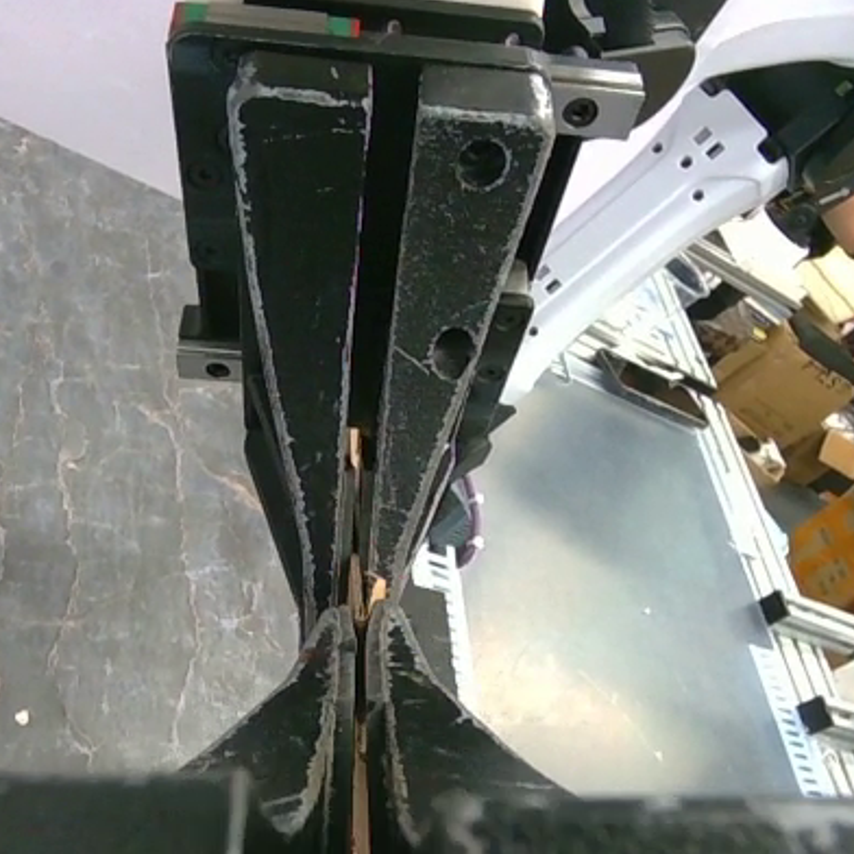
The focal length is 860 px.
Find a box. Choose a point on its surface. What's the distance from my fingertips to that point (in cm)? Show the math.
Where the fingertips would meet: at (359, 623), depth ≈ 14.9 cm
Box: at (774, 384), depth ≈ 275.3 cm
Ahead = object depth − fingertip depth = 275.3 − 14.9 = 260.4 cm
Right of the fingertips ≈ 130.2 cm
Down from the fingertips ≈ -43.1 cm
Straight-line distance = √(ahead² + right² + down²) = √(260.4² + 130.2² + (-43.1)²) = 294.3 cm
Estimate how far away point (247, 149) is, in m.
0.131
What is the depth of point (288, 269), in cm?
14.3
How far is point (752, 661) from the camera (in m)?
0.783
